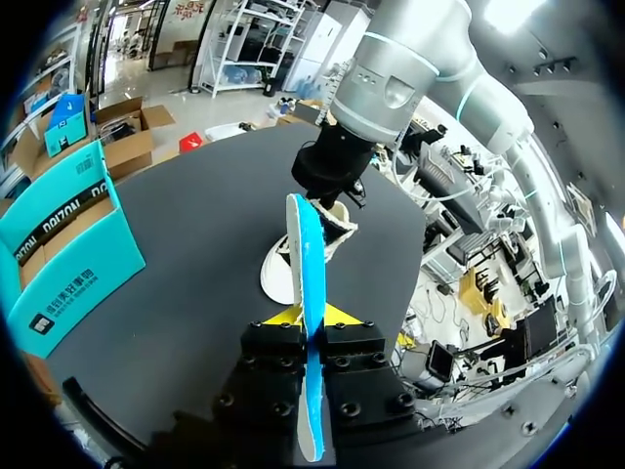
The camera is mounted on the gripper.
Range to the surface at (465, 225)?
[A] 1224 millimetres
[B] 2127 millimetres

[A]

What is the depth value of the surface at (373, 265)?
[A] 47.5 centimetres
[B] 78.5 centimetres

[A]

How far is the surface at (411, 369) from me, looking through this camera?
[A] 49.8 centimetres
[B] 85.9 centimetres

[B]

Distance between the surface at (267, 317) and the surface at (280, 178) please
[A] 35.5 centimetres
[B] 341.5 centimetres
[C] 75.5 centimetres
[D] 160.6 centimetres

[A]

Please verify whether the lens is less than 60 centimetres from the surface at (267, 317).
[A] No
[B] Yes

[B]

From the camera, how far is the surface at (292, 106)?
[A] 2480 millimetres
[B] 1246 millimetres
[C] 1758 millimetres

[C]

